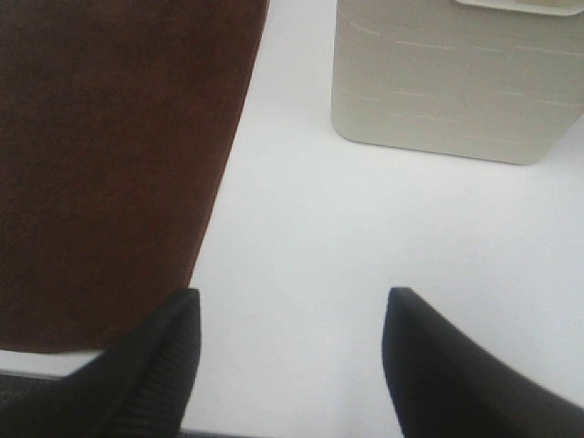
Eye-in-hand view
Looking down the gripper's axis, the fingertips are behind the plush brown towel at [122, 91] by 405 millimetres.
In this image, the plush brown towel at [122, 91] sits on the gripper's left.
